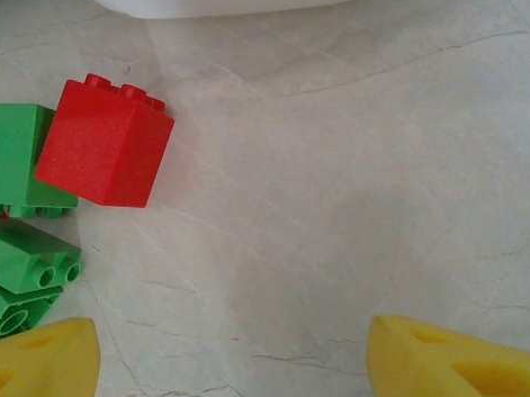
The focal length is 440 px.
Prompt: To bring the green brick seen at <5, 155> to the middle of the view, should the viewport pan right or left?
Response: left

Prompt: Sweeping your eyes across this photo in one direction, from which side, right or left, should you start so that the red brick seen at <106, 141> is seen before the green brick seen at <5, 155>?
Response: right

